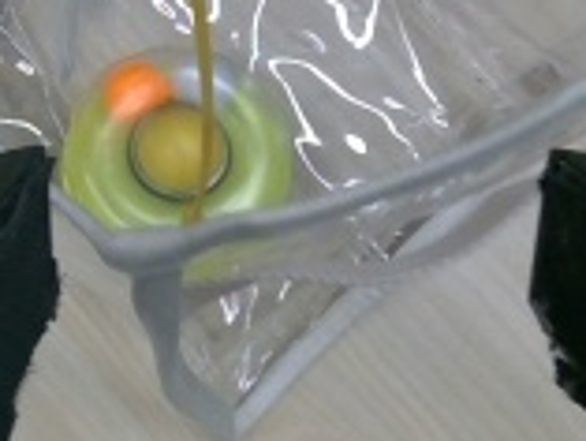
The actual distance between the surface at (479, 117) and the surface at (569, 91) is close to 23 centimetres.
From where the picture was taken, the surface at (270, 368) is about 35 centimetres away.
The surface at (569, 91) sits 16 centimetres from the camera.
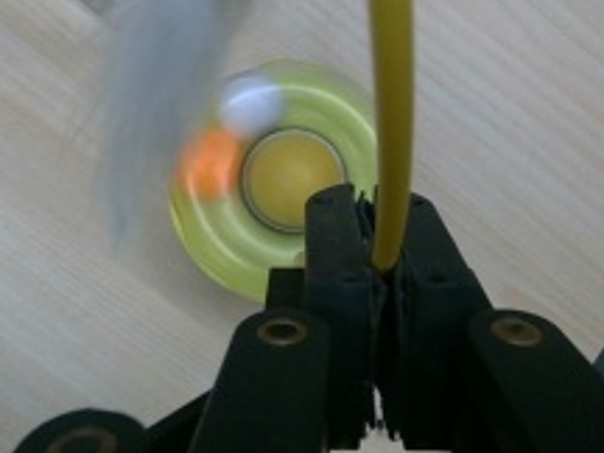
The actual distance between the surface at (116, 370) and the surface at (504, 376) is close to 22 centimetres.
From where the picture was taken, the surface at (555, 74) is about 28 centimetres away.
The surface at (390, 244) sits 9 centimetres from the camera.
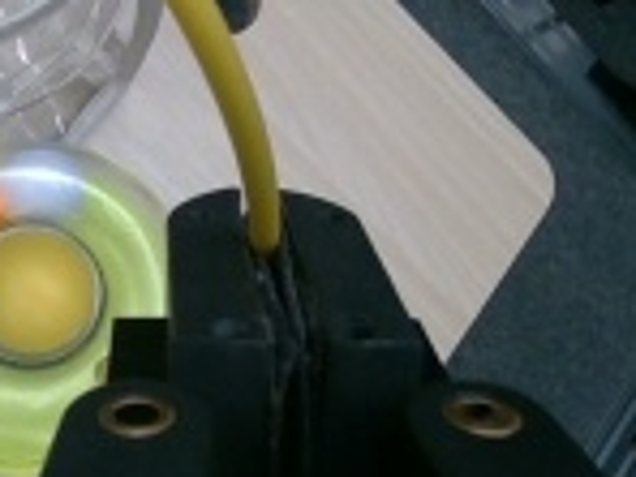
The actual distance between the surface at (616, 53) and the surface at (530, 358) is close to 52 centimetres.
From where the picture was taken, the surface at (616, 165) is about 157 centimetres away.
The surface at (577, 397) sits 150 centimetres from the camera.
